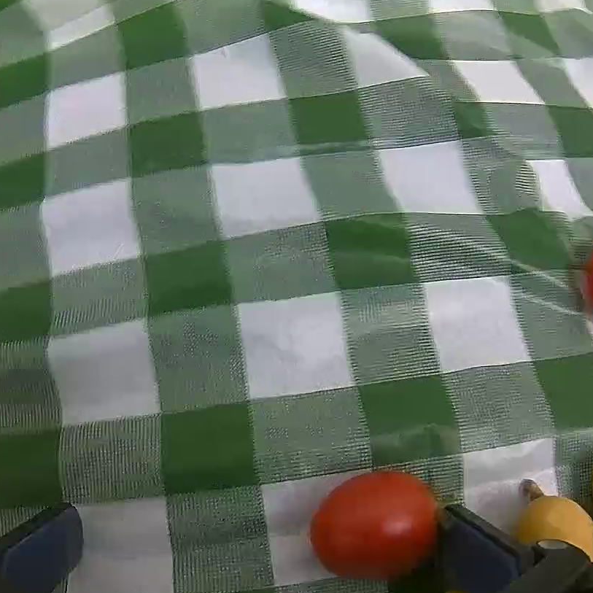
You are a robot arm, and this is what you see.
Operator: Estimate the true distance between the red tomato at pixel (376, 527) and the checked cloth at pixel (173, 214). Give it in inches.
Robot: 4.7
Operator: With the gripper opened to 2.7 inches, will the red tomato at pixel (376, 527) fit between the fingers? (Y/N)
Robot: Y
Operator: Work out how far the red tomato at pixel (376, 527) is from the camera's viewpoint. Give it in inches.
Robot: 5.1
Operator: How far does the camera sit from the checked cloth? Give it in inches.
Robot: 6.9
